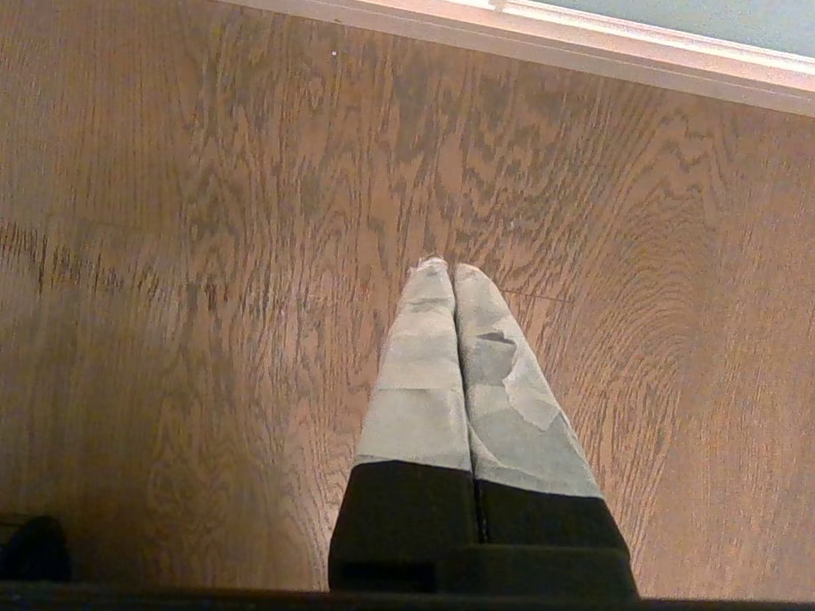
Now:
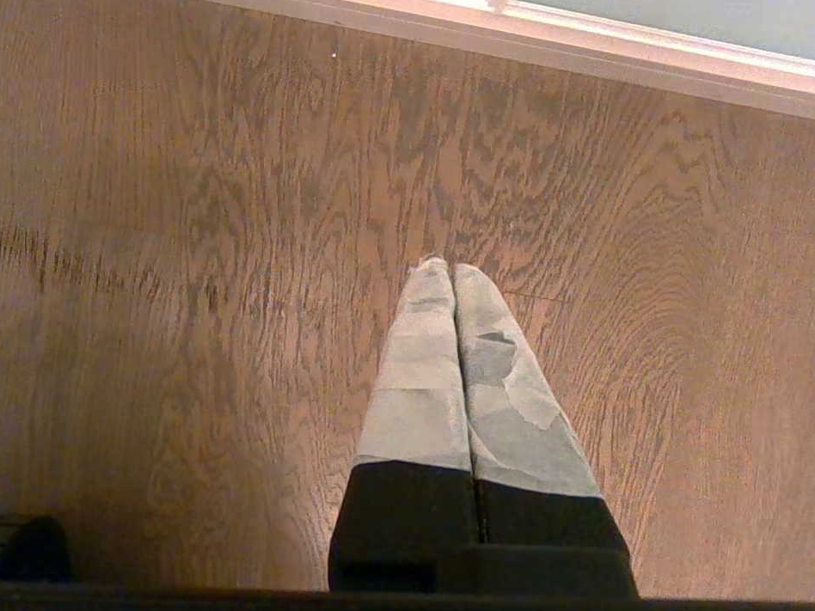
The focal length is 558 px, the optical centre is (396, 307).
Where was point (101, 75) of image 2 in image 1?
[100, 73]
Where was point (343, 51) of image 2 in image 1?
[343, 50]
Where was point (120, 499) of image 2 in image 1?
[120, 499]
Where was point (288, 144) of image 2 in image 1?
[288, 143]
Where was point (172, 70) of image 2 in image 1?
[171, 67]
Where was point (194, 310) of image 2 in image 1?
[194, 309]
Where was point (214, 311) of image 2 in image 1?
[213, 310]
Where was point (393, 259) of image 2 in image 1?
[393, 258]
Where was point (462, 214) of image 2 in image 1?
[463, 213]
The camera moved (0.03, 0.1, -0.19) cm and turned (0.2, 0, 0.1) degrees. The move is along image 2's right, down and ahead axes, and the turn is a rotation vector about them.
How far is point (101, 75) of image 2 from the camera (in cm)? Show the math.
Match in image 1: (100, 73)
Lens distortion: small
Corrected for the turn = (100, 73) rotated by (-0.2, 0, -0.1) degrees = (100, 76)
Disparity in x = 100 - 101 = -1 px, too small to triangulate
Depth by eye ≈ 50.8 cm
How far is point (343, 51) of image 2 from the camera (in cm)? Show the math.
Match in image 1: (343, 50)
Lens distortion: small
Corrected for the turn = (343, 50) rotated by (-0.2, 0, -0.1) degrees = (343, 52)
Disparity in y = 52 - 51 = 1 px, too small to triangulate
Depth by eye ≈ 51.3 cm
